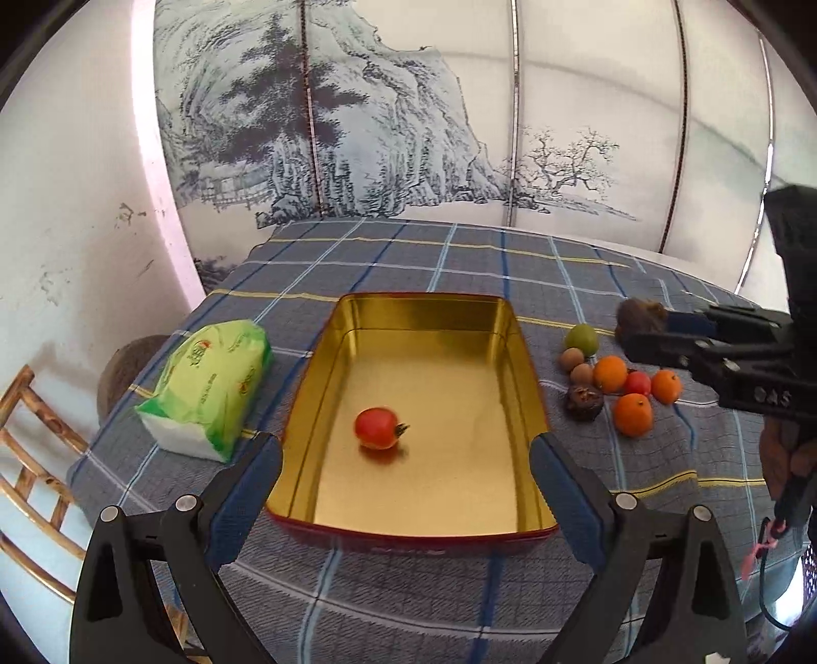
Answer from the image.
In the wrist camera image, which vertical direction is the blue-grey plaid cloth at column 313, row 605 from the tomato at column 378, row 429? Reply with down or up.
Down.
For the blue-grey plaid cloth at column 313, row 605 to end up at the gold tin tray at column 447, row 360, does it shift right or left?
Right.
Is the width of the tomato at column 378, row 429 under 8.1 cm? True or false?
True.
Which way in the image, up or down, should the robot move the blue-grey plaid cloth at column 313, row 605 to put it at the gold tin tray at column 447, row 360?
Up.
does moving the blue-grey plaid cloth at column 313, row 605 to the tomato at column 378, row 429 mean bringing it closer to the camera or farther from the camera?
Farther.
Imagine the robot picked up the blue-grey plaid cloth at column 313, row 605 and placed it at the gold tin tray at column 447, row 360. Would it have moved the object closer to the camera or farther from the camera?
Farther.
